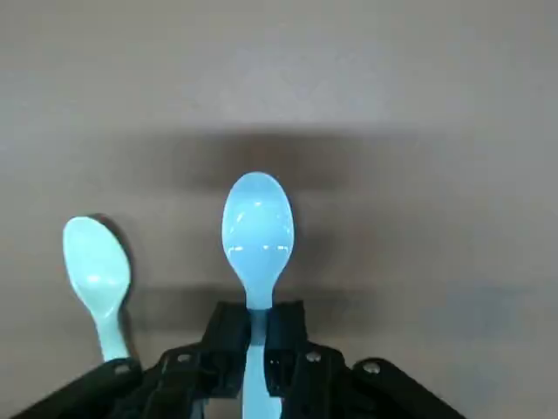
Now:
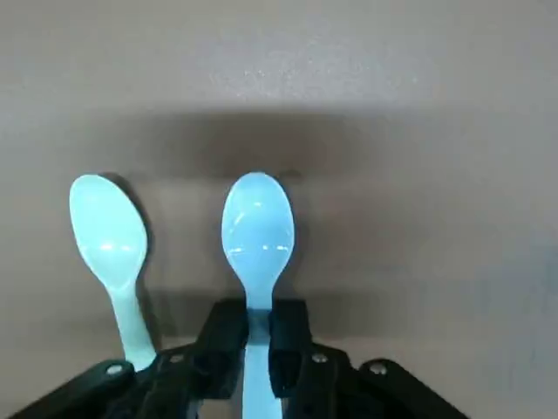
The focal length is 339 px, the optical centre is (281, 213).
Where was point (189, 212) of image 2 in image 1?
[167, 251]
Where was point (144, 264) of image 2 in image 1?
[127, 294]
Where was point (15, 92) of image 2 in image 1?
[22, 147]
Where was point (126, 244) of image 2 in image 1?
[111, 279]
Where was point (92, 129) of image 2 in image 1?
[85, 179]
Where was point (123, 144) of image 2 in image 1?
[111, 192]
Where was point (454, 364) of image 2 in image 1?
hidden
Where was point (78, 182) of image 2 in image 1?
[71, 223]
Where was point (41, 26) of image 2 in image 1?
[47, 95]
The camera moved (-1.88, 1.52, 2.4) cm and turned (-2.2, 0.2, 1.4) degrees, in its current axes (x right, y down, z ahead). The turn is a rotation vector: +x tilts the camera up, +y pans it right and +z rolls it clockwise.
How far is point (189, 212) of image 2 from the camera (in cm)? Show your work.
In image 1: (167, 251)
Lens distortion: small
Corrected for the turn = (167, 251) rotated by (2.2, -0.2, -1.4) degrees = (167, 241)
Parallax in y = 241 − 212 = 29 px
Pixels from centre = 241 − 213 = 28 px
Depth = (focal length × move down − pixels from centre × move ahead) ÷ parallax = (339 × 1.52 − 28 × 2.4) ÷ 29 = (515.28 − 67.2) ÷ 29 = 448.08 ÷ 29 = 15.5 cm
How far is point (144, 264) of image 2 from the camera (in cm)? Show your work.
In image 1: (127, 294)
Lens distortion: small
Corrected for the turn = (127, 294) rotated by (2.2, -0.2, -1.4) degrees = (129, 284)
Parallax in y = 284 − 264 = 20 px
Pixels from centre = 284 − 213 = 71 px
Depth = (focal length × move down − pixels from centre × move ahead) ÷ parallax = (339 × 1.52 − 71 × 2.4) ÷ 20 = (515.28 − 170.4) ÷ 20 = 344.88 ÷ 20 = 17.2 cm
